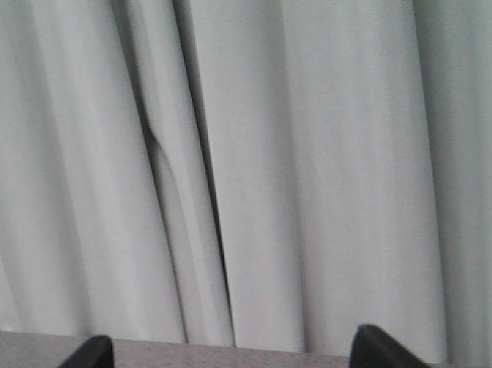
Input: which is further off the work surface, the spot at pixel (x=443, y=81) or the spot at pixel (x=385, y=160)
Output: It's the spot at pixel (x=443, y=81).
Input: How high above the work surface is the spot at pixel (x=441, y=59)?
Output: Its height is 13.5 inches.
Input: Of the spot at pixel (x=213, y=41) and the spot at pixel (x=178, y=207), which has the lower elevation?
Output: The spot at pixel (x=178, y=207) is lower.
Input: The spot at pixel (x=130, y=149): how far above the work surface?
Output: It's 10.9 inches up.
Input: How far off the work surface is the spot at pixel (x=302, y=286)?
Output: Its height is 3.2 inches.
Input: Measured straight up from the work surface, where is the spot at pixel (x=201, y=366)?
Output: Its height is 0.0 inches.
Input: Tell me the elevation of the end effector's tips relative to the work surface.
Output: The drop is 10.3 inches.
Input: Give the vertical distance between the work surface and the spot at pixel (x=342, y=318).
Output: Its height is 1.4 inches.
